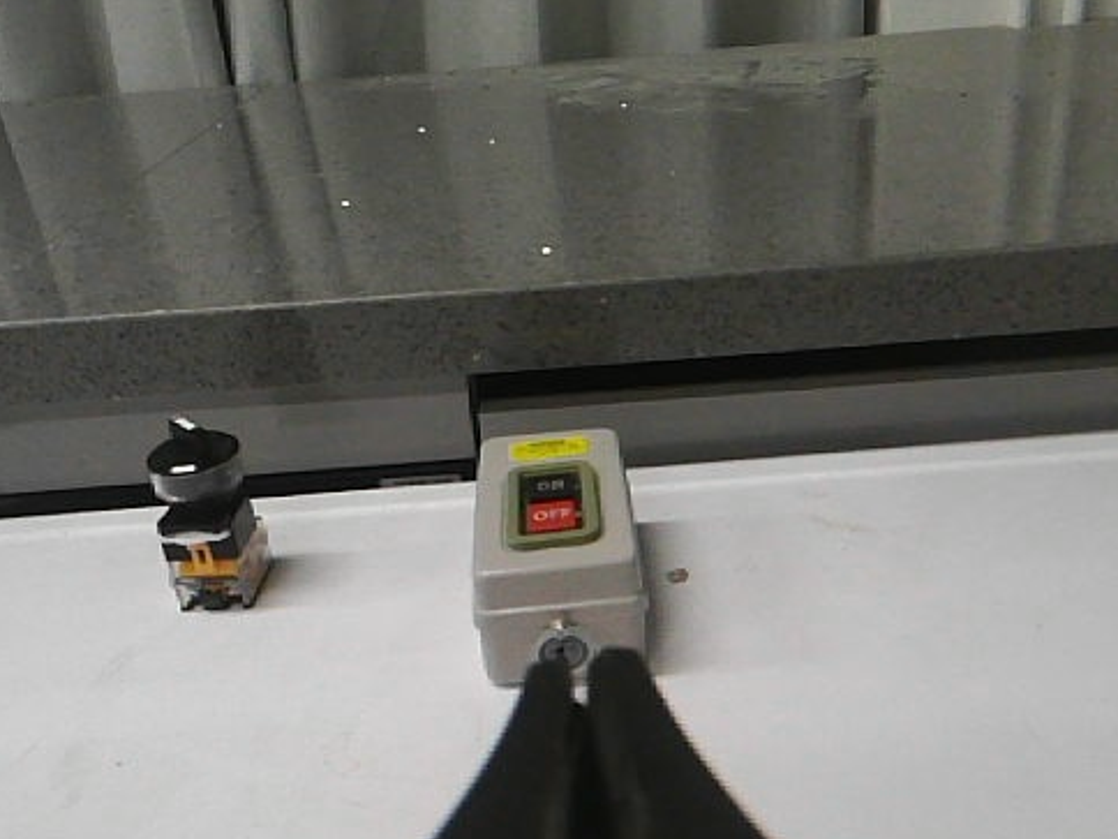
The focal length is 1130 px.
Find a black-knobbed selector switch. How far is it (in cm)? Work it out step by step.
Location: (204, 516)
Edges: (193, 422), (225, 607)
Apparent size = sqrt((225 - 193)**2 + (607 - 422)**2) = 188 px
True size ~ 7.4 cm
Distance from the camera = focal length * true size / apparent size = 1130 * 7.4 / 188 = 44.5 cm
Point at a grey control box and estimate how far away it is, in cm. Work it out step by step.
Location: (557, 572)
Edges: (472, 565), (637, 543)
Apparent size = sqrt((637 - 472)**2 + (565 - 543)**2) = 166 px
True size ~ 5.6 cm
Distance from the camera = focal length * true size / apparent size = 1130 * 5.6 / 166 = 38.1 cm
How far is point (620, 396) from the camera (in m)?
0.526
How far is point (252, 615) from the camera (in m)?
0.450
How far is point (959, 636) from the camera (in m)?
0.405
